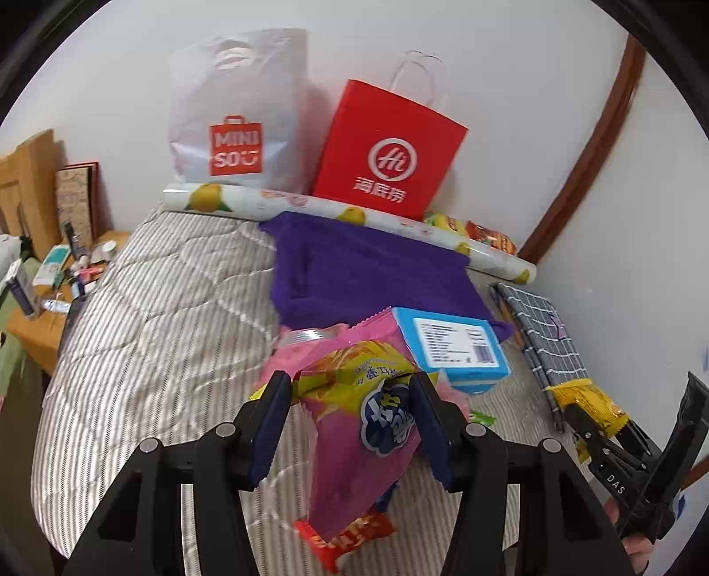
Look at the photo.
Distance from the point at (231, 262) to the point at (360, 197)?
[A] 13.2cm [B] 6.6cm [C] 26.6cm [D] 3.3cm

[C] 26.6cm

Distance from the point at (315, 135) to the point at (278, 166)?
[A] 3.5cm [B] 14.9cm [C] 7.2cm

[B] 14.9cm

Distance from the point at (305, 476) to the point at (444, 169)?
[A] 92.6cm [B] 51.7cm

[B] 51.7cm

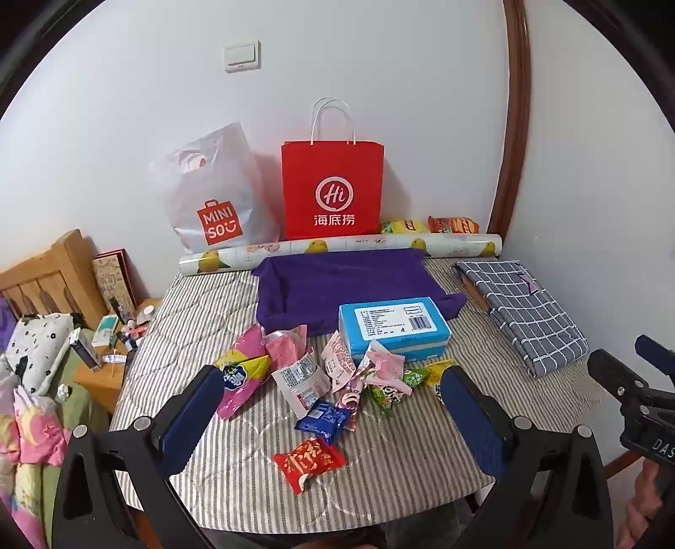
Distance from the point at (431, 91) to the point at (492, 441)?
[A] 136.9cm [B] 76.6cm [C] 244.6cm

[B] 76.6cm

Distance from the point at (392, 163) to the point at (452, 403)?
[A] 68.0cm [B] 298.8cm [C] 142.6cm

[A] 68.0cm

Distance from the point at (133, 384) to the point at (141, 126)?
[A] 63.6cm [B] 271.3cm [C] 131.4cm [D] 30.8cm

[A] 63.6cm

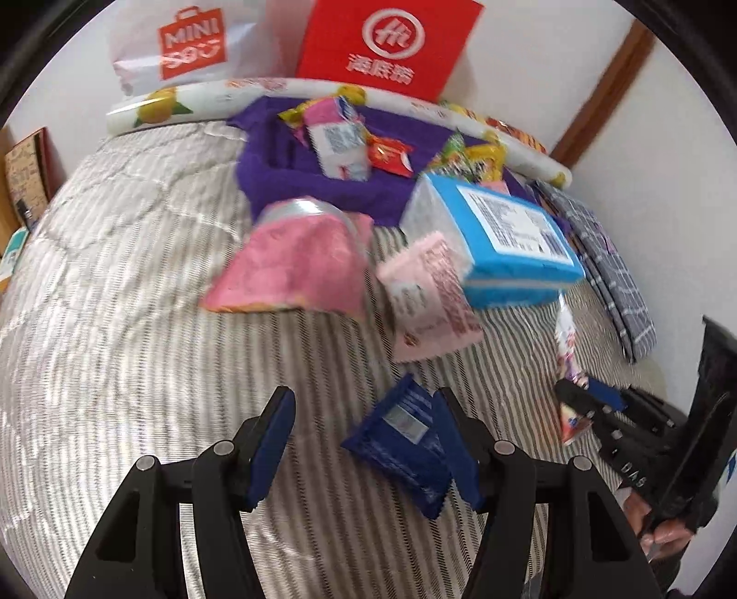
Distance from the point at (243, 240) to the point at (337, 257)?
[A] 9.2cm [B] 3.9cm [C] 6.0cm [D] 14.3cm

[A] 9.2cm

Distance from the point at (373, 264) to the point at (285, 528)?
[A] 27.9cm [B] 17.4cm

[B] 17.4cm

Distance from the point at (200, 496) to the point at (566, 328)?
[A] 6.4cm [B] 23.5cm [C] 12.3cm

[B] 23.5cm

